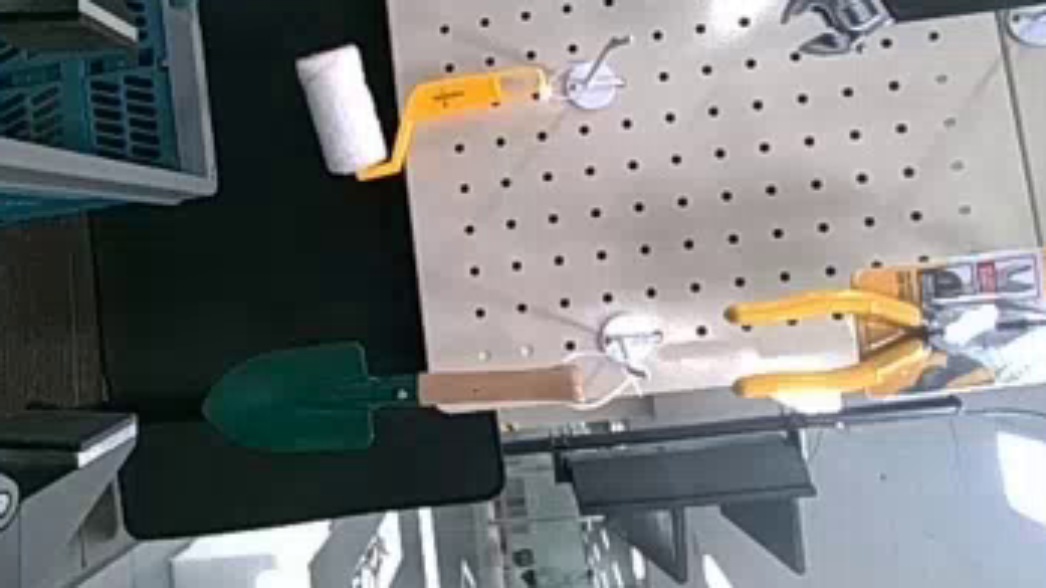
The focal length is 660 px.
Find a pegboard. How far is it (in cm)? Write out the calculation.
Position in the image: (773, 170)
Opposite edges: (416, 143), (1006, 76)
Apparent size = sqrt((1006 - 416)^2 + (143 - 76)^2) = 594 px
Physical size ≈ 38.6 cm
Depth = focal length * physical size / apparent size = 660 * 38.6 / 594 = 42.9 cm
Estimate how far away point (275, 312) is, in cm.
48.4
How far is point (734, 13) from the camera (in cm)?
44.1
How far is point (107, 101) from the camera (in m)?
0.408
